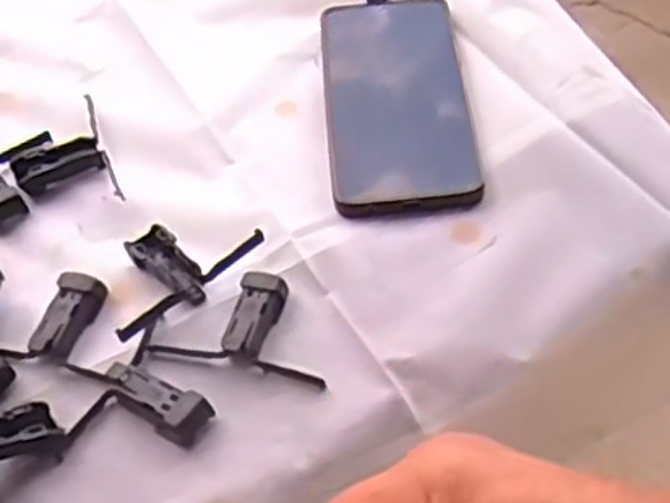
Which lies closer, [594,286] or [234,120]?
[594,286]

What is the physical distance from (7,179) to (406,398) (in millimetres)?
249

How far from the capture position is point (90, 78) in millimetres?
560

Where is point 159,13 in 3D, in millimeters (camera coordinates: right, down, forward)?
(-110, -149, 611)

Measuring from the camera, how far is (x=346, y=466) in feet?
1.270

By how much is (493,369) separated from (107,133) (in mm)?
256

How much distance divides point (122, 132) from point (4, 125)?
0.224 feet

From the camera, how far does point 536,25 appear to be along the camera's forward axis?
0.563m

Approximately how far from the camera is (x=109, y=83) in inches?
21.71

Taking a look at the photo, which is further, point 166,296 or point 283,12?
point 283,12

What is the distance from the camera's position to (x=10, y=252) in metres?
0.482

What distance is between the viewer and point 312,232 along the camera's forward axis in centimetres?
46.9

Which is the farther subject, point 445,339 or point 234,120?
point 234,120

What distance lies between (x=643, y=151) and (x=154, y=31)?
30.9cm

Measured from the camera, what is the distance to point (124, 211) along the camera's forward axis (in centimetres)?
49.2

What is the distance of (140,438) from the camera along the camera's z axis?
40.4 centimetres

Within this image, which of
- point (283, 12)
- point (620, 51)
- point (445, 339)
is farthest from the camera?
point (620, 51)

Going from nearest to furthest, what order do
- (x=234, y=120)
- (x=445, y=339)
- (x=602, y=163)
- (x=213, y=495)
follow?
(x=213, y=495), (x=445, y=339), (x=602, y=163), (x=234, y=120)

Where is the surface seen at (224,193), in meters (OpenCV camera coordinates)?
(-0.057, -0.029, 0.494)

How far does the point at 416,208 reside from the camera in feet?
1.563

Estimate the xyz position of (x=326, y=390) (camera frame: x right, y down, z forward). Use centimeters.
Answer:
(-0.3, 6.2, 41.1)

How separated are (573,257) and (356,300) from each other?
10.6cm

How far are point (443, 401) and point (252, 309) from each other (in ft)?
0.318
